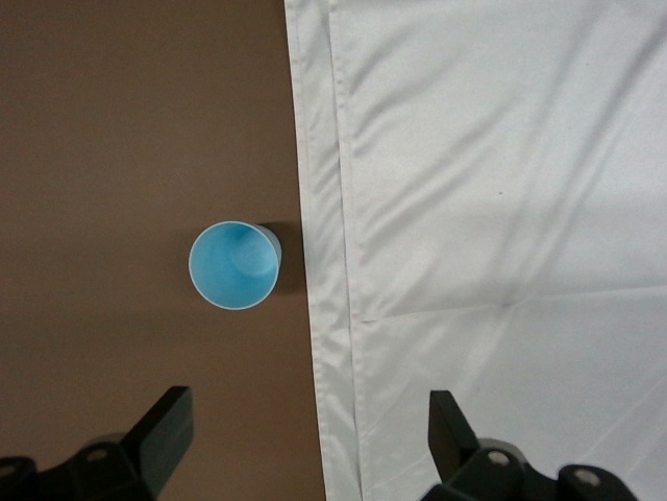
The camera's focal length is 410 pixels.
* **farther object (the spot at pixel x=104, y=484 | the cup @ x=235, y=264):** the cup @ x=235, y=264
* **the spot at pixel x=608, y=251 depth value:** 16 inches
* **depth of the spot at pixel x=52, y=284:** 17 inches
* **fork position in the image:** not in view
